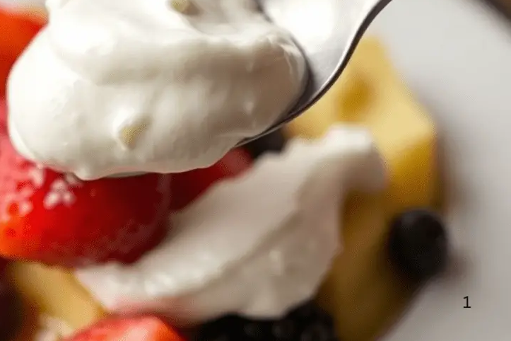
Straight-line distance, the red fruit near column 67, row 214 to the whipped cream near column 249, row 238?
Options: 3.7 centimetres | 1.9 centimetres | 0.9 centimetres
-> 3.7 centimetres
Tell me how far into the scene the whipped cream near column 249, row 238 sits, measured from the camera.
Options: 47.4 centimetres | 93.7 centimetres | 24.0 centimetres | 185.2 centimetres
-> 24.0 centimetres
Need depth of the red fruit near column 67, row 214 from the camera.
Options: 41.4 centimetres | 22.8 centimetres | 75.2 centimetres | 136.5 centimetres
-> 22.8 centimetres
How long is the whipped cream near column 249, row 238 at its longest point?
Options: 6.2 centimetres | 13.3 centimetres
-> 6.2 centimetres
